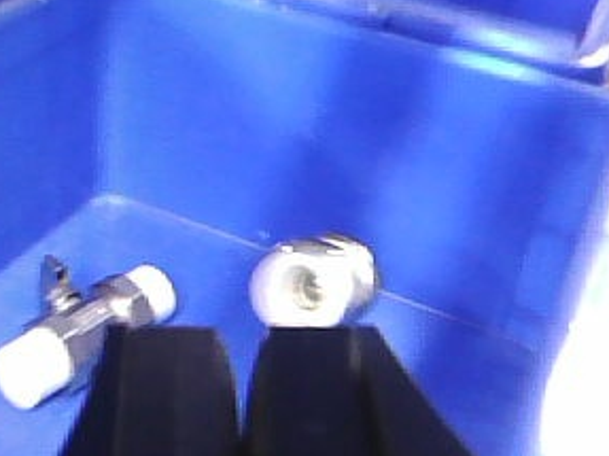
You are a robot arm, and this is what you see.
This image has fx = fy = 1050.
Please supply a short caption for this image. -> Gripper approaching metal fittings in blue bin
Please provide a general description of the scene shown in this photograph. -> The photograph looks into a blue bin holding two metallic fittings with white ends, one of which has a small lever. Two dark gripper fingers extend into view from the bottom edge. The image is somewhat blurry, and a bright white area appears at the right.
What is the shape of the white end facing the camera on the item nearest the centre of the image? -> It is round, with a circular opening in the middle.
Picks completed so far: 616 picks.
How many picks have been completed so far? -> A total of 616 picks have been completed so far.
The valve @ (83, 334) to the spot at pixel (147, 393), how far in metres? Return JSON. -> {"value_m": 0.434}
